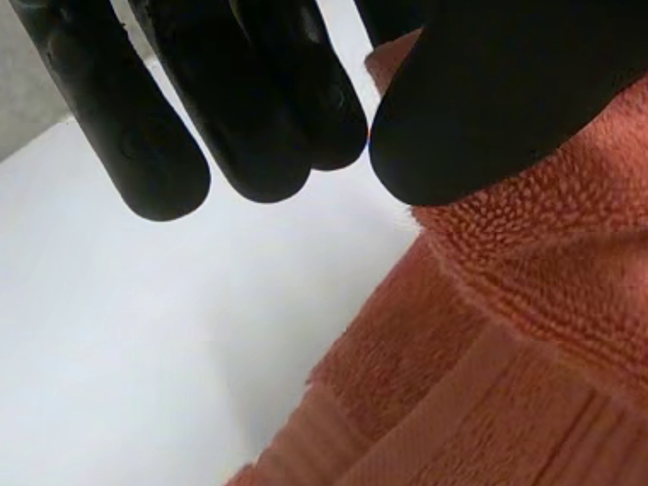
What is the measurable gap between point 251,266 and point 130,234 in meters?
0.120

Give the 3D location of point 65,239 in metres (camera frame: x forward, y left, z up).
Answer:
(0.459, 0.175, 0.003)

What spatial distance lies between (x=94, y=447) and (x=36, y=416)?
56 mm

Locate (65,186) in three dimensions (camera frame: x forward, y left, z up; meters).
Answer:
(0.528, 0.203, 0.044)

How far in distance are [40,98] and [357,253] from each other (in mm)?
478

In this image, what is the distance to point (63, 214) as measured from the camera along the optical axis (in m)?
0.490

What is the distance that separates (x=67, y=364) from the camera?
1.155 ft

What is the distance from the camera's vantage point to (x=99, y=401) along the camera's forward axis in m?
0.317

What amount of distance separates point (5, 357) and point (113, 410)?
0.391ft

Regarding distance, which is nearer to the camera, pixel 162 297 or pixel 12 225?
pixel 162 297

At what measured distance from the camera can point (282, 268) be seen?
1.037 feet

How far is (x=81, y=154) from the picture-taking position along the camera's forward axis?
1.841 ft

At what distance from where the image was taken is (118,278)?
0.386m

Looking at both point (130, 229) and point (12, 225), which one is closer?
point (130, 229)

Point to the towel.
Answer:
(645, 394)

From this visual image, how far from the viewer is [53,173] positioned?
0.565 m

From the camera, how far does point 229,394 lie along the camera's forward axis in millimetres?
277
